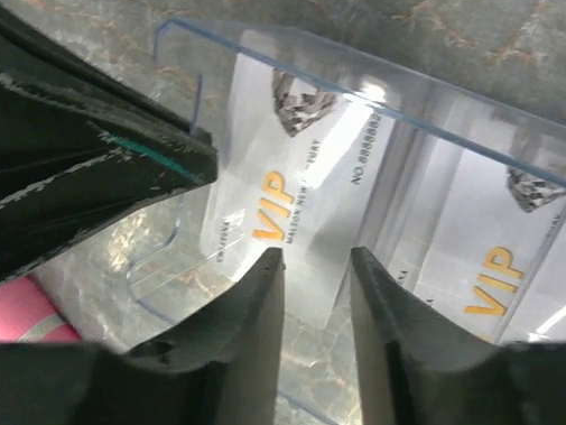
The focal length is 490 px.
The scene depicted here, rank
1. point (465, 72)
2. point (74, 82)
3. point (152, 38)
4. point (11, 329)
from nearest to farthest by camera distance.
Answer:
1. point (74, 82)
2. point (465, 72)
3. point (152, 38)
4. point (11, 329)

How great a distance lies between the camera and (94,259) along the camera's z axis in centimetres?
28.4

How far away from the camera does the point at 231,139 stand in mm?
163

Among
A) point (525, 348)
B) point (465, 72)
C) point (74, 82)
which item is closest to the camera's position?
point (525, 348)

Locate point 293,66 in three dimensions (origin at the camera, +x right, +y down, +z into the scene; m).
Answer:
(0.003, -0.044, 0.144)

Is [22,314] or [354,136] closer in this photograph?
[354,136]

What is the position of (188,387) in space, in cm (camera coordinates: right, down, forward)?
(-0.9, 1.6, 4.7)

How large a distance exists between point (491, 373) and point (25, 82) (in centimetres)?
10.7

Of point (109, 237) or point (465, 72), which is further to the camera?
point (109, 237)

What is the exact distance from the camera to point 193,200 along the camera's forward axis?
22.9 centimetres

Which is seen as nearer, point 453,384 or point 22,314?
point 453,384

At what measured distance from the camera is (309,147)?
0.481ft

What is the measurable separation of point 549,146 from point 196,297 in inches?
6.95

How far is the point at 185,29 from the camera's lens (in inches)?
7.94

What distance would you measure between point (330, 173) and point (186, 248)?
11.7 centimetres

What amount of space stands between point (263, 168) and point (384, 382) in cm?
9.7

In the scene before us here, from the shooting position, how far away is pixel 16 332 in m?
0.31

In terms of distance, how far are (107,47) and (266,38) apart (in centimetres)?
10.7

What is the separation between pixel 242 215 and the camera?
0.17 m

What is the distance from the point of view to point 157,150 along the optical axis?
0.15 m

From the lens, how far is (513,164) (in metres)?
0.13

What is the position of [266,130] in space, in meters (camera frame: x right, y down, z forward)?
(-0.005, -0.026, 0.153)

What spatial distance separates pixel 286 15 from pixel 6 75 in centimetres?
10.4
